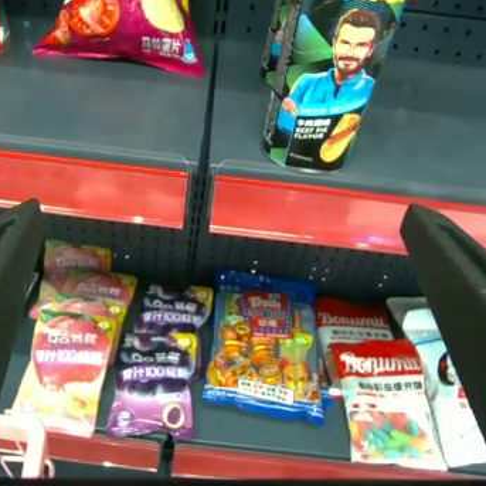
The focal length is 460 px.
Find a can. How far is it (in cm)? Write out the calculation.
Position in the image: (340, 26)
Endpoints: (282, 51), (374, 78)
Apparent span = √((374 - 282)² + (78 - 51)²) = 96 px
Physical span ≈ 6.0 cm
Depth = focal length · physical span / apparent span = 460 · 6.0 / 96 = 28.8 cm
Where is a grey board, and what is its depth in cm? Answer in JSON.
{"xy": [479, 136], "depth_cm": 39.2}
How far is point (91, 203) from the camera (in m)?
0.317
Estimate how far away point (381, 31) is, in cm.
27.0
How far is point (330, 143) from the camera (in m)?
0.307
